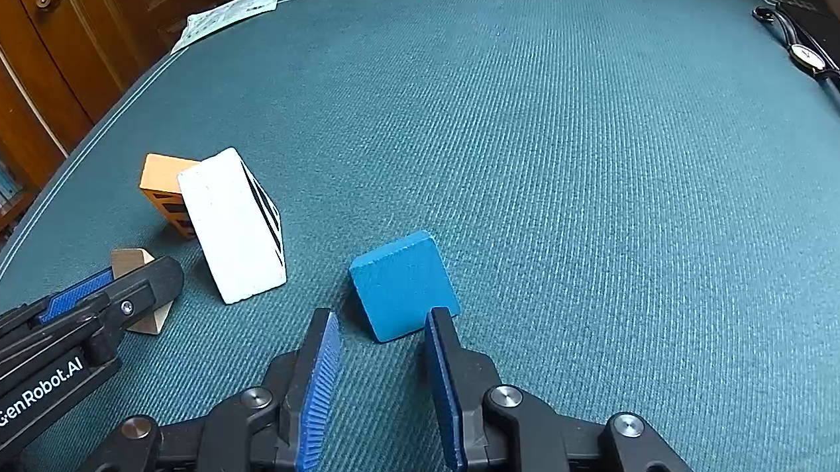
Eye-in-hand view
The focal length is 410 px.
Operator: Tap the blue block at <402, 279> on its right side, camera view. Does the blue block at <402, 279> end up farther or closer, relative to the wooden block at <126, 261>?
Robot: closer
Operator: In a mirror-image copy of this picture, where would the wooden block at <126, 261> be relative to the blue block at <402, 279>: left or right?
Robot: right
